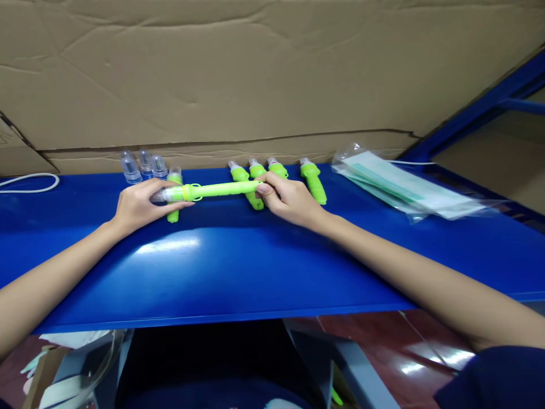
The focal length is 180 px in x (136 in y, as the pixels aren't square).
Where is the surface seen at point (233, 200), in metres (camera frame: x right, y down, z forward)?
(-0.071, -0.010, 0.367)

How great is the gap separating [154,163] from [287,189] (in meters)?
0.270

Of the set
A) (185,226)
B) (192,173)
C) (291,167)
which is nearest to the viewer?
(185,226)

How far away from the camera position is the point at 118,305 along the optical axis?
0.171 m

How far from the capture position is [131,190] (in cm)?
20.4

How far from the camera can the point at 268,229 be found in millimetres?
336

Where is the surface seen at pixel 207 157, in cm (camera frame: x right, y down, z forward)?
(-14.4, -15.1, 41.7)

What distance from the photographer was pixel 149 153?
0.335 m

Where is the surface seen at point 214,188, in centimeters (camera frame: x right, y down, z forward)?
(-7.9, -3.2, 26.2)

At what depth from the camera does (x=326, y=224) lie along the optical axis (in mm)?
290

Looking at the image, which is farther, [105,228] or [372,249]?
[372,249]

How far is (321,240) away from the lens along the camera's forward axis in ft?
1.144

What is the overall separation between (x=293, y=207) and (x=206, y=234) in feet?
0.464

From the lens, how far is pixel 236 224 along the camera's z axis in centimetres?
32.6

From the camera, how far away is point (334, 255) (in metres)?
0.336

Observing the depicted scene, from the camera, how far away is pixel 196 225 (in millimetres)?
297

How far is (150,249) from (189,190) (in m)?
0.140

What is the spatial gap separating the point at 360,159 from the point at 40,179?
74.6 centimetres

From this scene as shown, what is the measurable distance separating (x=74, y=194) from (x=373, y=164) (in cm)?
69.8

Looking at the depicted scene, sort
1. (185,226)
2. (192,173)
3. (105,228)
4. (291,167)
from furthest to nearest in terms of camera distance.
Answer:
(291,167) → (192,173) → (185,226) → (105,228)

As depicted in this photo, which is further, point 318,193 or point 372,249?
point 318,193

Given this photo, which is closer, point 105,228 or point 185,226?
point 105,228

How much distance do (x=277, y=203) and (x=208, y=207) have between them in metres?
0.133
